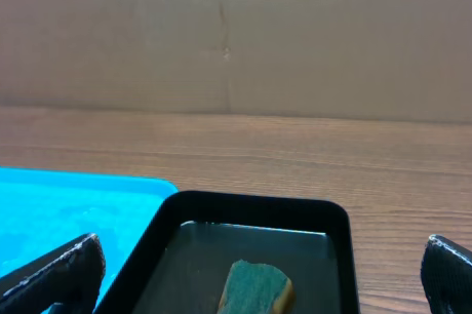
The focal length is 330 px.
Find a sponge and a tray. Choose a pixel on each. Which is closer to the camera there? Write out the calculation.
Sponge: pixel (258, 291), depth: about 26.1 cm
Tray: pixel (212, 229), depth: about 36.3 cm
Compare the depths: 26.1 < 36.3
Closer to the camera: sponge
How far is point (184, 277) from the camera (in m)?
0.307
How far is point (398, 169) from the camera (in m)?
0.468
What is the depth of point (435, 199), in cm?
40.6
